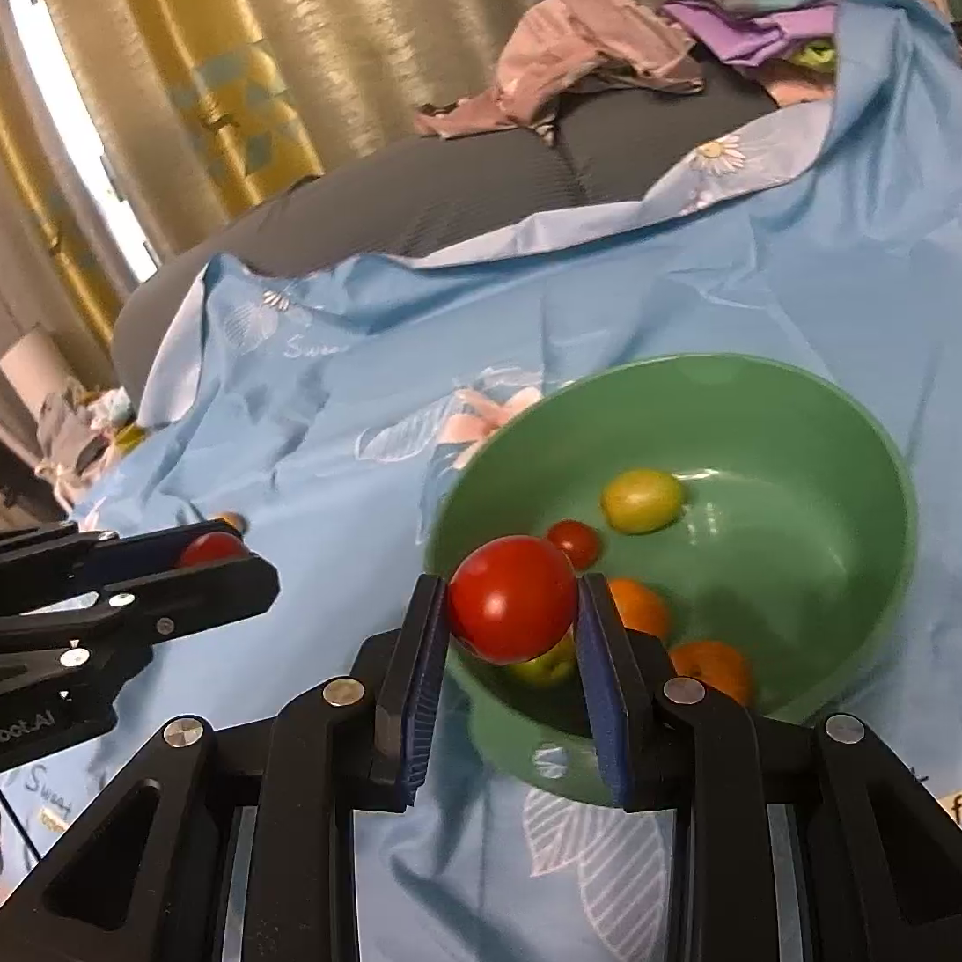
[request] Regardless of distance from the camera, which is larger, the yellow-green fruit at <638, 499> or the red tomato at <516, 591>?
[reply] the yellow-green fruit
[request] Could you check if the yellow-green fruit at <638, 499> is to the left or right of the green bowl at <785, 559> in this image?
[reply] left
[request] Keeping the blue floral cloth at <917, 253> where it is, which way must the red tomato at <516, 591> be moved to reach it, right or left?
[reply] right
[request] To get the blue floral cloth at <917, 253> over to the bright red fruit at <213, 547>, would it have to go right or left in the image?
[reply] left
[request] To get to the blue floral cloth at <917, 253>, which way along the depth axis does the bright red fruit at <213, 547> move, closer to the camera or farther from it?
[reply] farther
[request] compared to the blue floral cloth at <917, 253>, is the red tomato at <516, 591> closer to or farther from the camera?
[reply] closer
